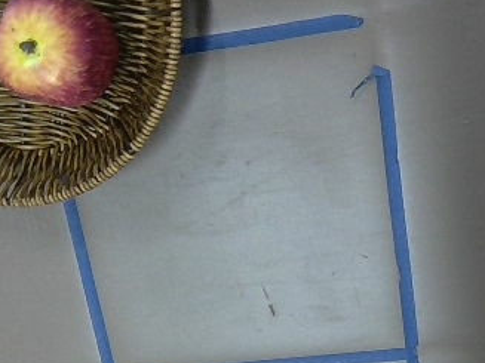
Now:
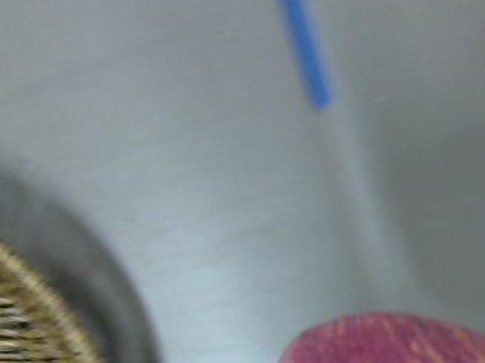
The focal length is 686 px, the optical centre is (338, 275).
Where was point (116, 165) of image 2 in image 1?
out of view
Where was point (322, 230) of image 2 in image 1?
out of view
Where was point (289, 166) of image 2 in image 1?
out of view
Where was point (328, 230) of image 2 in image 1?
out of view
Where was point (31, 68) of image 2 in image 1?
out of view
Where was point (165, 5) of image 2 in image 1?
out of view
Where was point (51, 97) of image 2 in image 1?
out of view
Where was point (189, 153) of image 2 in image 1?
out of view
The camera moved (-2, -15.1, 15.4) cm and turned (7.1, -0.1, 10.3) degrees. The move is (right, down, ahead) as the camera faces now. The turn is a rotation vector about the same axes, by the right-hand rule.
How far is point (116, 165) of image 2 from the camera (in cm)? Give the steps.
Same point in image 1: out of view, so can't triangulate
Depth by eye ≈ 31.0 cm
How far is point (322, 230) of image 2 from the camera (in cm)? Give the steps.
Same point in image 1: out of view, so can't triangulate
Depth by eye ≈ 31.0 cm
